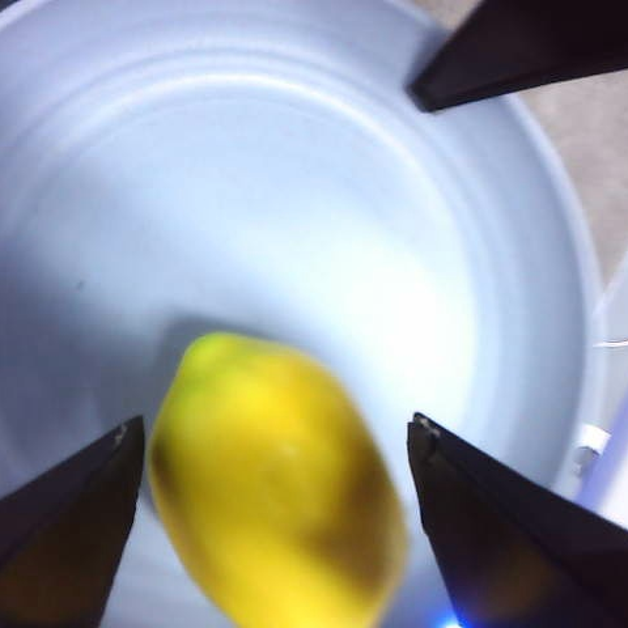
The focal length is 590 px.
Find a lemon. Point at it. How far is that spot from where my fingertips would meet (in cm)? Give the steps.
Where the fingertips would meet: at (277, 434), depth ≈ 13.3 cm
Lemon: at (275, 503), depth ≈ 13.2 cm
Forward = object depth − fingertip depth = 13.2 − 13.3 = -0.1 cm
Right of the fingertips ≈ -0.1 cm
Down from the fingertips ≈ 1.5 cm
Total distance = √(forward² + right² + down²) = √((-0.1)² + (-0.1)² + 1.5²) = 1.5 cm
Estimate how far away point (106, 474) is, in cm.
10.6
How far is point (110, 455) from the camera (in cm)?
10.9
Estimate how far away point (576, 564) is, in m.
0.07
